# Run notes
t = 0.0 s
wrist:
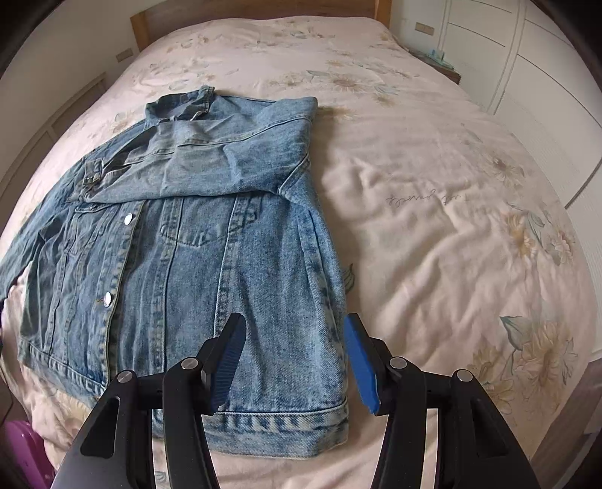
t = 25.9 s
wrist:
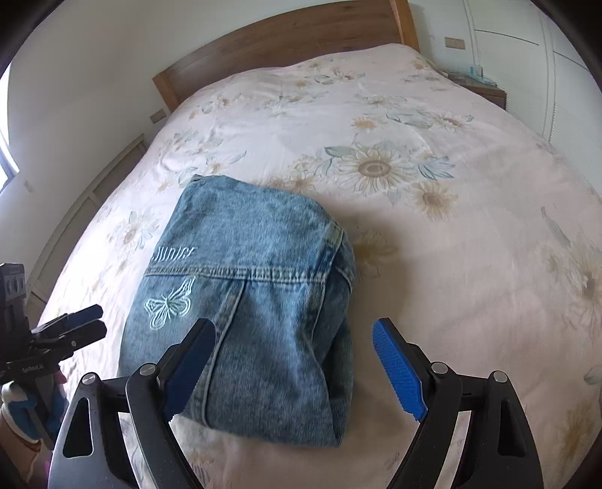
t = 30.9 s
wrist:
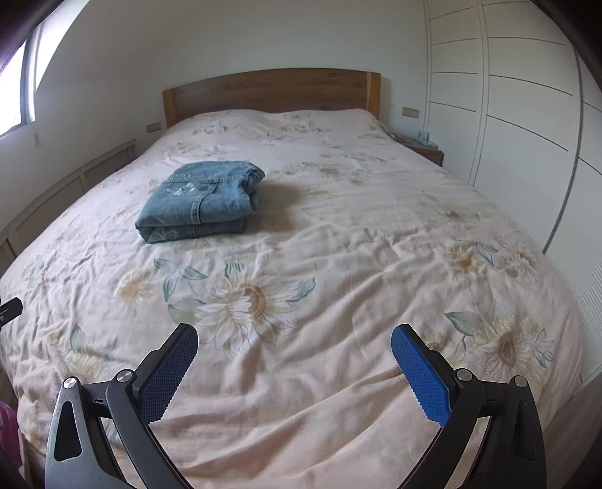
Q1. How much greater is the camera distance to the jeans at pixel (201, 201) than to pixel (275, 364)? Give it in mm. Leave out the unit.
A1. 155

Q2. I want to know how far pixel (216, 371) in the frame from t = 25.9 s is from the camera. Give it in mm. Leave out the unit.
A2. 141

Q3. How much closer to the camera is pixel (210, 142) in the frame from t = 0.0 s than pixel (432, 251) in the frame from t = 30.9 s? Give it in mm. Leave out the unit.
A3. 59

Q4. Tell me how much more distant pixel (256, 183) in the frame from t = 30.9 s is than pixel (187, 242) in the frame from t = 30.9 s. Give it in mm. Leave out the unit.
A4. 71

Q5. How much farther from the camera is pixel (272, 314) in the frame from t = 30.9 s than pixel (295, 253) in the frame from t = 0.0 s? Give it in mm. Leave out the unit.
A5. 64

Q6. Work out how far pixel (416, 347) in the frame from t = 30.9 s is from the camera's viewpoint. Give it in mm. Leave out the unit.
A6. 84

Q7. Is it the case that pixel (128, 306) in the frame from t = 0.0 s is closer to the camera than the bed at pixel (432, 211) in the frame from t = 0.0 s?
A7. yes

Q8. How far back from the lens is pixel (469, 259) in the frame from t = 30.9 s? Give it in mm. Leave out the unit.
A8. 334

